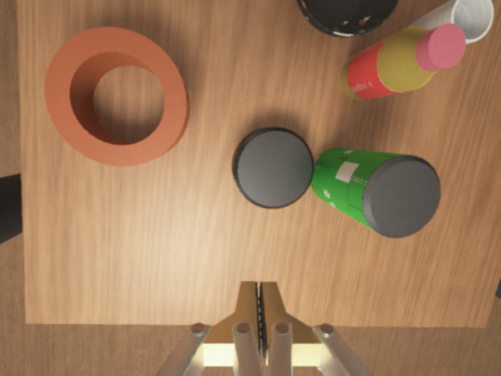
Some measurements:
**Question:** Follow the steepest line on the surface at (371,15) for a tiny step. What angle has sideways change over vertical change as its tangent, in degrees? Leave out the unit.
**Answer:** 28

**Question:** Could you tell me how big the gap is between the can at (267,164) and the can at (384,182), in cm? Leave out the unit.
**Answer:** 0.6

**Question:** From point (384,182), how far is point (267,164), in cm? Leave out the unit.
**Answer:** 11.1

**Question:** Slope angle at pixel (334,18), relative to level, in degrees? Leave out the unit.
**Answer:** 0

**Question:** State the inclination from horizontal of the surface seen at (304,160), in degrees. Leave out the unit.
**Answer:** 1

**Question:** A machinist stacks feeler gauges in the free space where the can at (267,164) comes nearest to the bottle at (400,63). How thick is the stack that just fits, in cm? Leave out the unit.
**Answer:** 7.6

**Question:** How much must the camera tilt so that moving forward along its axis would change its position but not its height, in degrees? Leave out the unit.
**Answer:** 76

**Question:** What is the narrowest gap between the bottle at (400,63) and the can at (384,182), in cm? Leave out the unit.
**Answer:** 5.5

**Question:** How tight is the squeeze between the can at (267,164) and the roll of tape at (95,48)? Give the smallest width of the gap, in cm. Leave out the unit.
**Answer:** 5.6

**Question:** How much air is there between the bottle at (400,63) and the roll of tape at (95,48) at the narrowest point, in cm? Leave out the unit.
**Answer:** 16.7

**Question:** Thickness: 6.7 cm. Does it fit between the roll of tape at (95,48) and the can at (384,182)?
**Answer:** Yes

